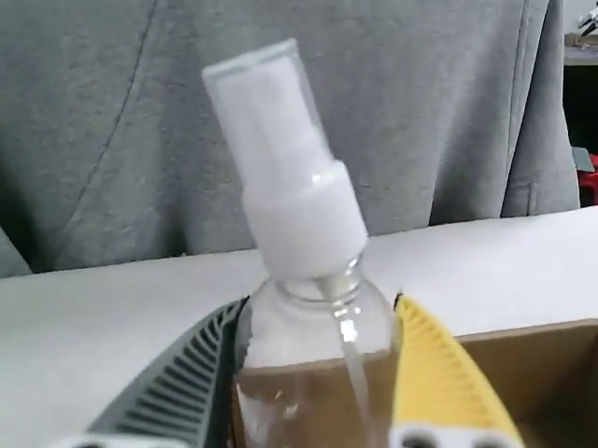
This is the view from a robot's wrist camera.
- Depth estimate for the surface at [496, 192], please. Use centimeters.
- 37 centimeters.
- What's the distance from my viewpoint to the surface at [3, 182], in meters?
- 0.30 meters.
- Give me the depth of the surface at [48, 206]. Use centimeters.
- 31 centimeters.
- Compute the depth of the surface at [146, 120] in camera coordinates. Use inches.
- 11 inches.
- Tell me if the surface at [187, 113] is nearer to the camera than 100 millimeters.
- No.
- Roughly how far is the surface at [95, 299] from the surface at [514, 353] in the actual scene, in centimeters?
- 26 centimeters.
